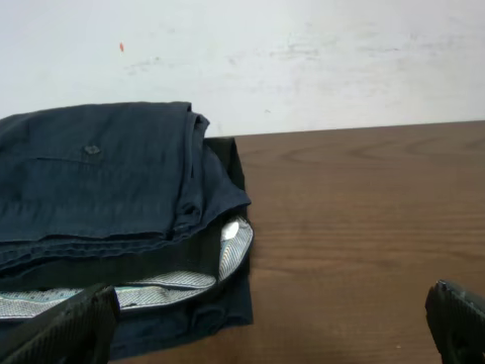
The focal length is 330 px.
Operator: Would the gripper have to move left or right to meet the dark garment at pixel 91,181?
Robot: Left.
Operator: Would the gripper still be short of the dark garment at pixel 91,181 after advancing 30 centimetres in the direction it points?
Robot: No.
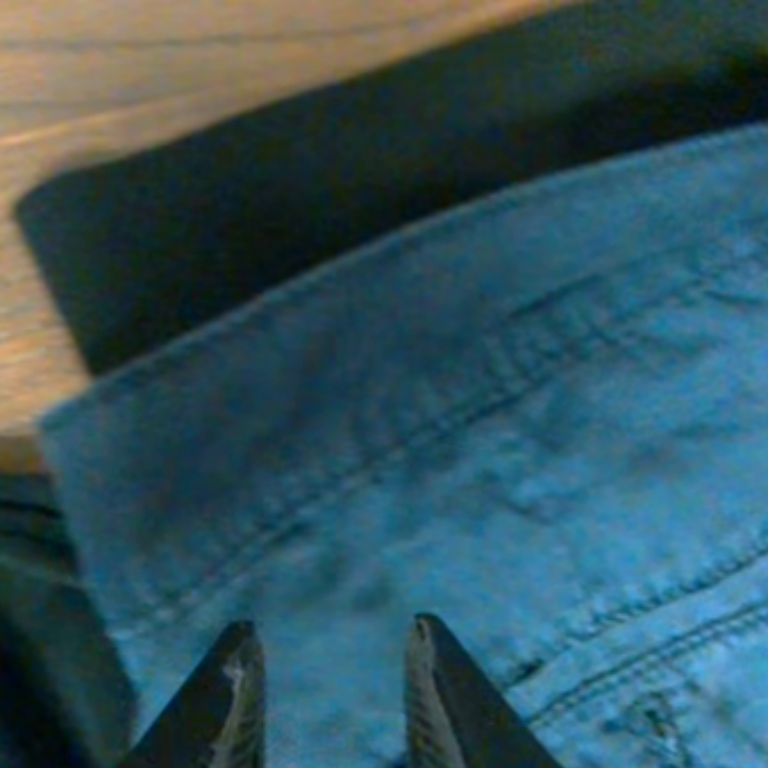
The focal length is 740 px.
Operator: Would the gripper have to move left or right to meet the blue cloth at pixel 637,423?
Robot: Right.
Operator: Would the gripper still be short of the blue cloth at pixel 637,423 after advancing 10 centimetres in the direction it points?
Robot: No.
